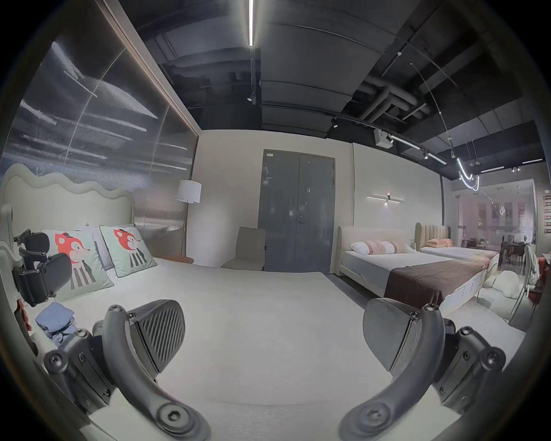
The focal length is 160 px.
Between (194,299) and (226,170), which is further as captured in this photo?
(226,170)

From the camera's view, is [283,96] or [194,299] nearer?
[194,299]

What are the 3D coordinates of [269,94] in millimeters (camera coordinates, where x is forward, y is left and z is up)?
(1935, 96, 1870)

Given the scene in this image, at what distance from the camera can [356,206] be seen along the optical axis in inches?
120.05

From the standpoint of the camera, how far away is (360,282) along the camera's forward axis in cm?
207.3

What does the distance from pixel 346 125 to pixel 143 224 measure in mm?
4236

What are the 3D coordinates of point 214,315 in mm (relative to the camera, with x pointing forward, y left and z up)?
(612, 271, -413)

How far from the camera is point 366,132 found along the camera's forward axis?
3.153 meters

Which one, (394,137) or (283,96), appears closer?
(283,96)

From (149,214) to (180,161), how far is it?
115.9 centimetres

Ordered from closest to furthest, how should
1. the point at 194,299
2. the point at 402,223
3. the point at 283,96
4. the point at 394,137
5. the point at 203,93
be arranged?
the point at 194,299
the point at 283,96
the point at 394,137
the point at 203,93
the point at 402,223

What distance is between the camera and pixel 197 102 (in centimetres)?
283.3

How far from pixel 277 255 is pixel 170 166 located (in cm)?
238.8

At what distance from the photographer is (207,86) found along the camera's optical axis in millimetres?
2487

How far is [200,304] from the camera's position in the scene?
2.249ft

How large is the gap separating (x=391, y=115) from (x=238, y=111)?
3.648 m

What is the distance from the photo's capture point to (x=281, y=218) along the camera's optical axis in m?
2.971

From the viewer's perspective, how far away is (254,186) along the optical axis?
2928mm

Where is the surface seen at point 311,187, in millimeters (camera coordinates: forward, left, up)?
(3022, -686, 646)

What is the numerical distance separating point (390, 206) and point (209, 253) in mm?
3961

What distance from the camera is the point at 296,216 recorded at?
2996 mm

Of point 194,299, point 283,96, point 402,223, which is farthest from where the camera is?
point 402,223

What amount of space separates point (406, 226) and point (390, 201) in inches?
32.33
